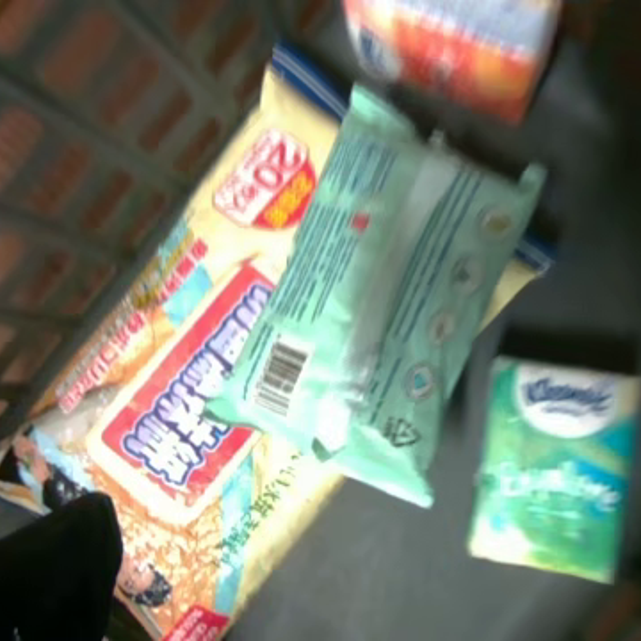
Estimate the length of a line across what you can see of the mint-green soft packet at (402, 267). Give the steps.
Physical size ≈ 11.2 cm
Edge pixels: (318, 456), (453, 153)
Size in the image = sqrt((453 - 318)^2 + (456 - 153)^2) = 332 px
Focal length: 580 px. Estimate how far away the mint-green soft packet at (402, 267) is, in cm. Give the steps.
Depth = focal length * physical size / size in the image = 580 * 11.2 / 332 = 19.6 cm
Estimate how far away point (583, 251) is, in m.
0.24
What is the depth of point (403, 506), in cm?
24.0
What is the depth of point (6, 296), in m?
0.20
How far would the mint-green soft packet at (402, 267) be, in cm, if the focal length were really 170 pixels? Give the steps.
Depth = focal length * physical size / size in the image = 170 * 11.2 / 332 = 5.7 cm
